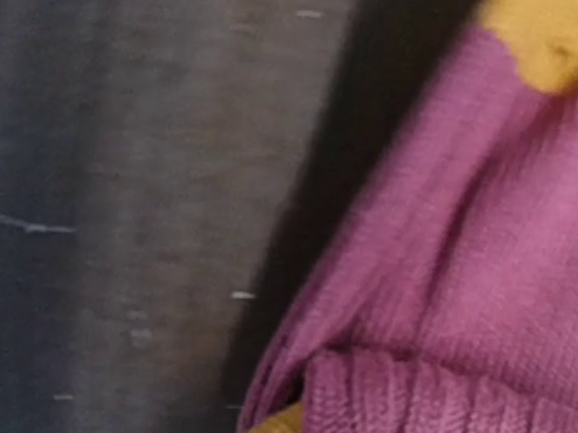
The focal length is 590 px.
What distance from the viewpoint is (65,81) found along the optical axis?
106mm

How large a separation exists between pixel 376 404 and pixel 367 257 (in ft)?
0.075

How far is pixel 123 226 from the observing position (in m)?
0.108

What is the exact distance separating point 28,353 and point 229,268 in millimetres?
47

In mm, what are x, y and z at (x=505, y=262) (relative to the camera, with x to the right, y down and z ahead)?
(36, 8, 93)

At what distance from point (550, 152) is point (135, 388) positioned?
8.8 cm

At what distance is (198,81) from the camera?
10.5 cm

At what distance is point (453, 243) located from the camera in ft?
0.304

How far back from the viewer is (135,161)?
0.106 meters

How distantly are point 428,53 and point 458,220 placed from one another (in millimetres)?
32

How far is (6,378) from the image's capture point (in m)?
0.112

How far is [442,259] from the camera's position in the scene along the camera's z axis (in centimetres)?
9.3

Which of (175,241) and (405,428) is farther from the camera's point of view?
(175,241)

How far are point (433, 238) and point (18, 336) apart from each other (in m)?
0.084

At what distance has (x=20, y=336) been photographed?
0.111 meters

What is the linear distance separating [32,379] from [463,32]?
110 millimetres

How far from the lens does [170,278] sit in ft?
0.354

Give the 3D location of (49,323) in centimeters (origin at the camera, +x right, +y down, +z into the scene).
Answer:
(-4.8, 2.1, 11.0)

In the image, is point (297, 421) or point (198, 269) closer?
point (297, 421)

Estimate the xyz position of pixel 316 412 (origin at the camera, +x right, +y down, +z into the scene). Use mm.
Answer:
(4, 27, 78)
